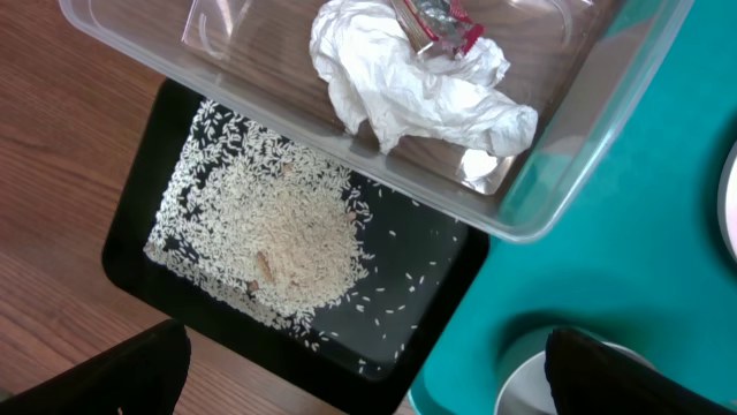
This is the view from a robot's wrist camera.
How far from the camera would you say point (70, 277) is?
35.8 centimetres
How far from the camera would you say point (401, 29) is?
23.9 centimetres
How far from the camera would you say point (703, 174) is?
27.2 centimetres
How far from the camera would you say point (546, 247) is?
29.3 centimetres
How far from the camera would you say point (190, 115) is?
31.5 centimetres
How far from the camera would you say point (78, 351) is?
36.9 centimetres
Report the depth value at point (591, 146).
19.3 centimetres
How far is point (190, 115) from point (70, 277)?
20.5 centimetres
